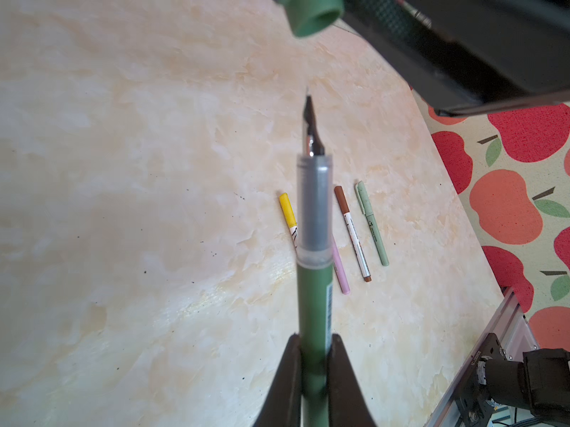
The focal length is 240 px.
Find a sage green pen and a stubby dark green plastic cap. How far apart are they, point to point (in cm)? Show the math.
Sage green pen: at (362, 198), depth ≈ 40.3 cm
Stubby dark green plastic cap: at (310, 15), depth ≈ 5.3 cm
Difference across the image ≈ 8.6 cm
Depth difference = 40.3 - 5.3 = 35.0 cm
Straight-line distance = √(difference across the image² + depth difference²) = √(8.6² + 35.0²) = 36.0 cm
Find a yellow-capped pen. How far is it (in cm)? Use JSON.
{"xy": [284, 199], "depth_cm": 30.8}
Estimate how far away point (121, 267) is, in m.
0.204
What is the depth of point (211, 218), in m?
0.260
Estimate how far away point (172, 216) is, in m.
0.239
